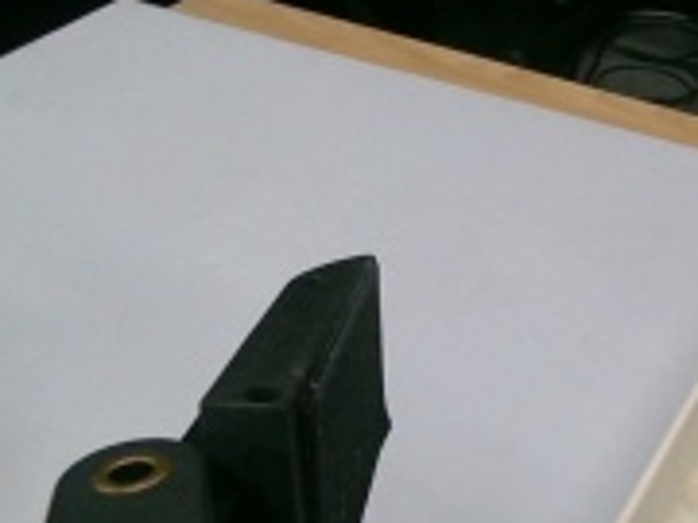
<question>what is distance of the spot at column 602, row 184 to the camera
A) 0.46 metres
B) 0.65 metres
C) 0.33 metres
D) 0.92 metres</question>
<answer>A</answer>
<question>is the spot at column 440, row 29 more distant from the lens than the spot at column 540, row 439
A) No
B) Yes</question>
<answer>B</answer>
<question>Range to the spot at column 575, row 52?
A) 0.38 metres
B) 0.83 metres
C) 1.82 metres</question>
<answer>C</answer>
<question>Is it the case that the spot at column 370, row 141 is closer to the camera than the spot at column 564, row 56?
A) Yes
B) No</question>
<answer>A</answer>
<question>Is the spot at column 482, row 44 nearer than 2.6 metres to the camera or not?
A) No
B) Yes</question>
<answer>B</answer>
<question>In three-dimensional space, how far apart are the spot at column 482, row 44 and the spot at column 370, row 141?
A) 2.52 metres
B) 1.38 metres</question>
<answer>B</answer>
